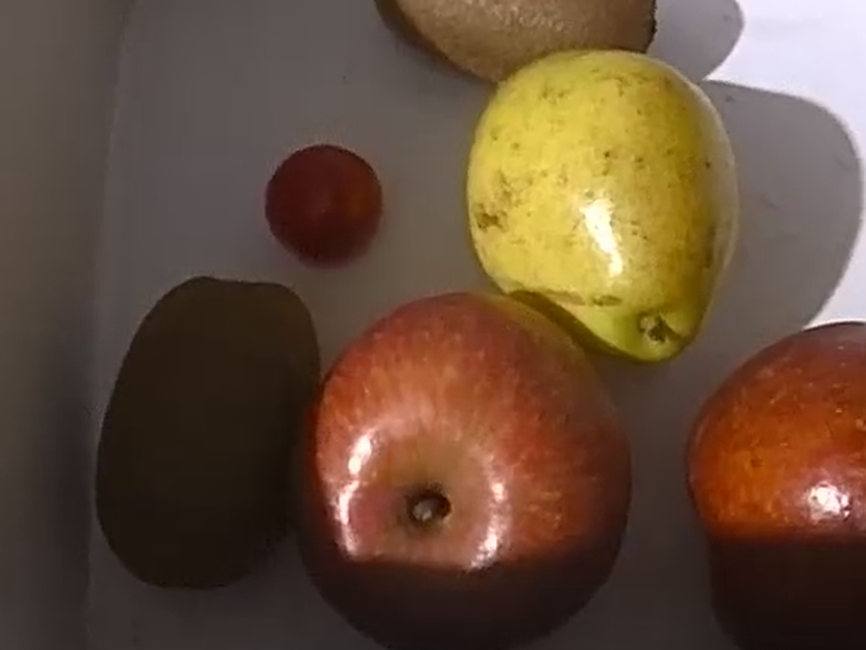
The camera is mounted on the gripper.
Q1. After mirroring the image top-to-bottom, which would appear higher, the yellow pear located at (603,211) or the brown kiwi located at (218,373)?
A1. the brown kiwi

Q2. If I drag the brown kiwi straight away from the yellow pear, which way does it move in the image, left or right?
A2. left

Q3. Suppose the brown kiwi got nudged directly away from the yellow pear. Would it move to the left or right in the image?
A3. left

